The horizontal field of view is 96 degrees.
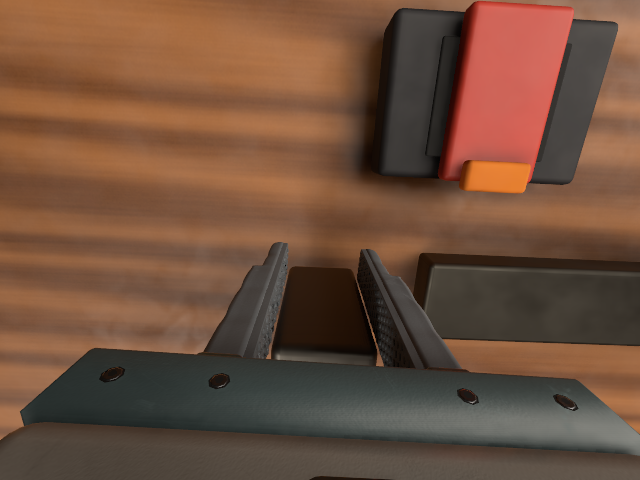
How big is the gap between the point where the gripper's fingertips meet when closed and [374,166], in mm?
80

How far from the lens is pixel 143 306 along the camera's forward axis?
0.877 feet

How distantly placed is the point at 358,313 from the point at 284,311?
4.1 centimetres

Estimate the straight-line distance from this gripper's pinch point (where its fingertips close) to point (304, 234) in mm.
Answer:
48

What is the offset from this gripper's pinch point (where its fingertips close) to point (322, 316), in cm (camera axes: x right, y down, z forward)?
(-0.1, 2.6, -5.3)

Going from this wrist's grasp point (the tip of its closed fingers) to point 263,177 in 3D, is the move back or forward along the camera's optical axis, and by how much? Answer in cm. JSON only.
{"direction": "forward", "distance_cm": 2.6}

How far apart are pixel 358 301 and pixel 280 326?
52 mm

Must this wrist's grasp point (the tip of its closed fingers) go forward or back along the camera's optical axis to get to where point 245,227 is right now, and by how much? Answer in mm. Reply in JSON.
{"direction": "forward", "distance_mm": 39}

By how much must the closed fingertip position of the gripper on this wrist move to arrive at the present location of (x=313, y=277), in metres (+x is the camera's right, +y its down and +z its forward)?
(-0.007, 0.011, -0.005)

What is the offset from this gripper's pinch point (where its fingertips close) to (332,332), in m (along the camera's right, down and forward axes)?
(0.004, 0.030, -0.066)

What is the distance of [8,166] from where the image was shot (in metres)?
0.23

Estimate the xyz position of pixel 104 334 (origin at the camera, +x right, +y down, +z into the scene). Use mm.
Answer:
(-205, 90, 276)

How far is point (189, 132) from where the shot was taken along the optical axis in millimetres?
223

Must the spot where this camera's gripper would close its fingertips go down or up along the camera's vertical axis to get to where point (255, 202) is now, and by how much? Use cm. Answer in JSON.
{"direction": "up", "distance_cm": 4.7}

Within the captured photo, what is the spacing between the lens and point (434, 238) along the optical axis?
9.88 inches

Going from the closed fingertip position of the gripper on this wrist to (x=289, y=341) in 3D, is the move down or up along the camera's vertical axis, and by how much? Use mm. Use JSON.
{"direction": "down", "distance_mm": 31}

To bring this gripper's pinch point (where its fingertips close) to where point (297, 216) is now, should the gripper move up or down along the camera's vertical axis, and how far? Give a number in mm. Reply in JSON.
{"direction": "up", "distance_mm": 35}

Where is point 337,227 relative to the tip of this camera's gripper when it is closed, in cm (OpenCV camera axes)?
(1.3, -2.6, 3.9)

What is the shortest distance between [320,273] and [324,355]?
84 millimetres

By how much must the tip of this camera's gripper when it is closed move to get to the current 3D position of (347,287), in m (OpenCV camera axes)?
(0.016, 0.016, -0.018)
